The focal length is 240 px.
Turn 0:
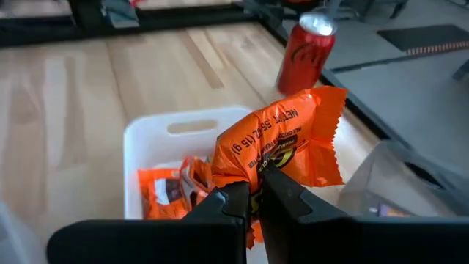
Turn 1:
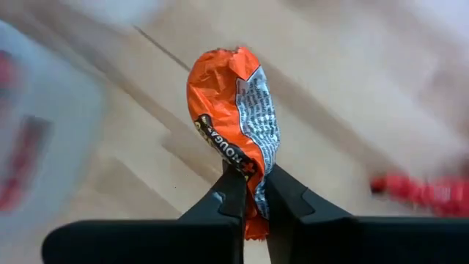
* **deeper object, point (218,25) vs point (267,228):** point (218,25)
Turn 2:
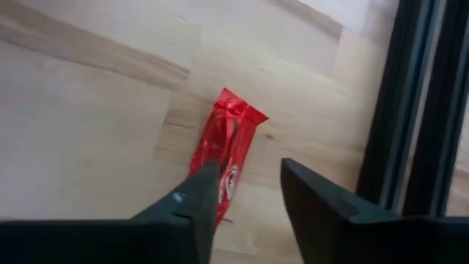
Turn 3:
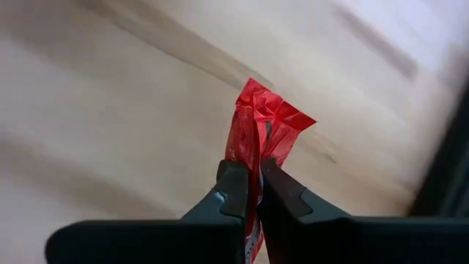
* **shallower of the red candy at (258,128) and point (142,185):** red candy at (258,128)
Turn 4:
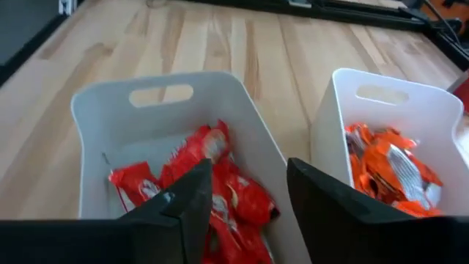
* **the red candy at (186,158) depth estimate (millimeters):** 198
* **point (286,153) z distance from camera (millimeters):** 273
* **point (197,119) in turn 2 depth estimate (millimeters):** 148
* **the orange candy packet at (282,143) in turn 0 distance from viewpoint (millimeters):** 101
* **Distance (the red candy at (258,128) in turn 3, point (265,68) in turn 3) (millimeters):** 66
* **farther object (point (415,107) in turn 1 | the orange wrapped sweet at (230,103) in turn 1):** point (415,107) in turn 1
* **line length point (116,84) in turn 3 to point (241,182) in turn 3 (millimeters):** 95
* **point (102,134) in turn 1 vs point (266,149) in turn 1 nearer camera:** point (266,149) in turn 1
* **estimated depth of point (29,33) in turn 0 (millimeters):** 405
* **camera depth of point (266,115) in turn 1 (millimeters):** 94
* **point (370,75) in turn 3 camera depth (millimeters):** 170
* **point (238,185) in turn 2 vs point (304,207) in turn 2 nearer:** point (304,207) in turn 2
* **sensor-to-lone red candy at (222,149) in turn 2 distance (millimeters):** 137
